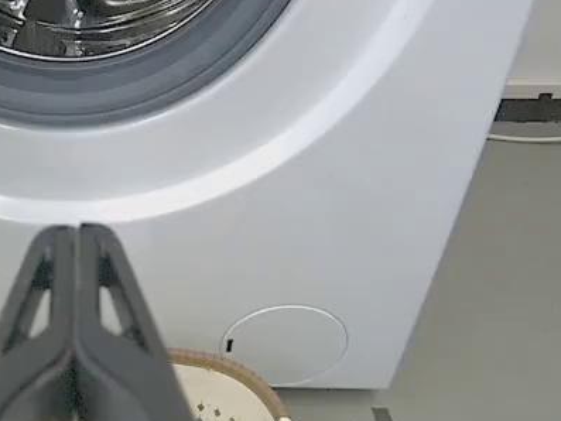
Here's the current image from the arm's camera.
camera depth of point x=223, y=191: 52.7 cm
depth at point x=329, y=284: 60.4 cm
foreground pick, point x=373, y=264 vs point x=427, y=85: point x=427, y=85
